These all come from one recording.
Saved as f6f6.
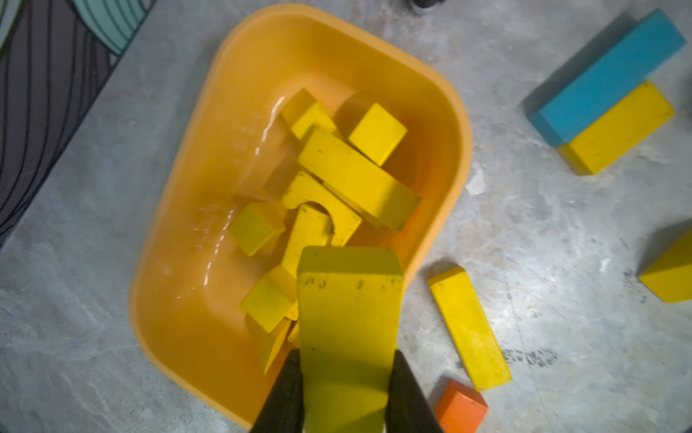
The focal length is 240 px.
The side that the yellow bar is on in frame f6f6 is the right.
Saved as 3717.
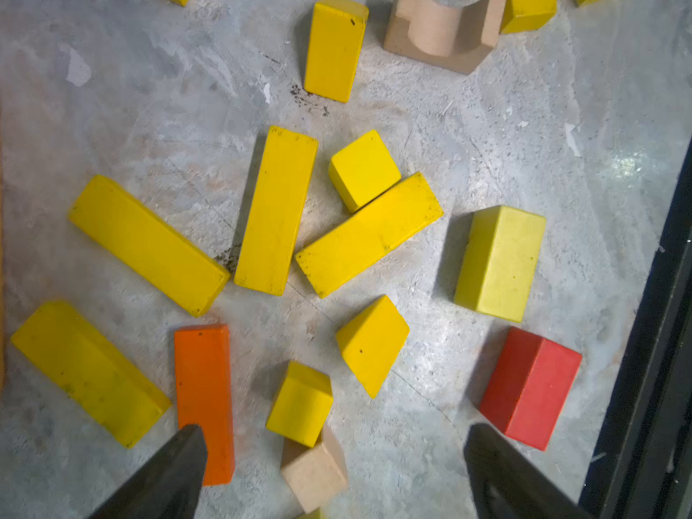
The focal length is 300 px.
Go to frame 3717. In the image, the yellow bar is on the left.
